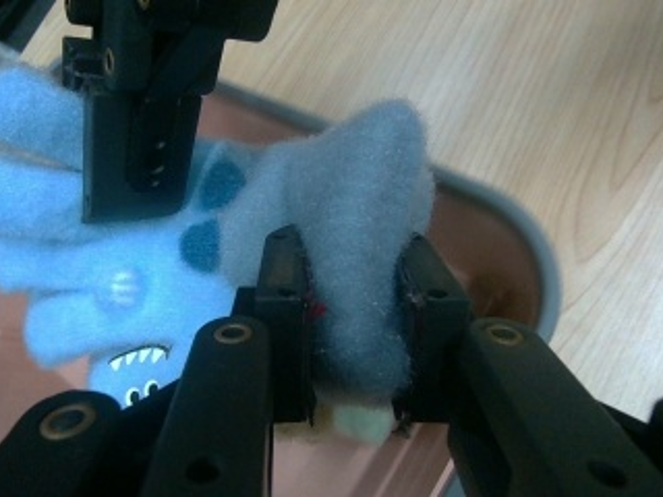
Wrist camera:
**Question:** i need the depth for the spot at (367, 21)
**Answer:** 29.4 cm

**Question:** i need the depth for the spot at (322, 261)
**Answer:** 8.3 cm

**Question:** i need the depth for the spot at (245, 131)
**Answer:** 22.5 cm

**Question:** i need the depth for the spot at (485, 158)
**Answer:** 24.5 cm

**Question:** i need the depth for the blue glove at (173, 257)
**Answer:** 12.0 cm

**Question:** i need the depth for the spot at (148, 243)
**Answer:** 12.3 cm

